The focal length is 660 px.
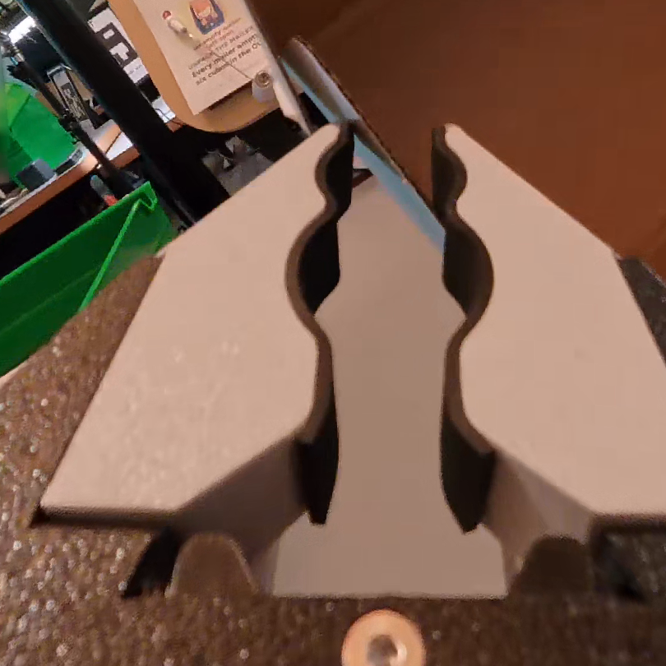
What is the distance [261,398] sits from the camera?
3.12 inches

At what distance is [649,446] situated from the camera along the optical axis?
7.1 cm

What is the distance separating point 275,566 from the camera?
0.252 m

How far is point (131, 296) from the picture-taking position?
0.304 feet

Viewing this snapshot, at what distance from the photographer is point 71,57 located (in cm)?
77.7

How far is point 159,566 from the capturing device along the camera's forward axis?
69 mm

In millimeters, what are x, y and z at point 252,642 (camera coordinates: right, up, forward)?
(-6, -22, 57)

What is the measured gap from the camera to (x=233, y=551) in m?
0.066

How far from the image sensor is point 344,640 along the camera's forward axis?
0.057 meters

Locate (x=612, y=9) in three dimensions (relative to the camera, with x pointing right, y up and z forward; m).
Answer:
(0.081, 0.094, 0.171)

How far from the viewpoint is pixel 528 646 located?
55mm
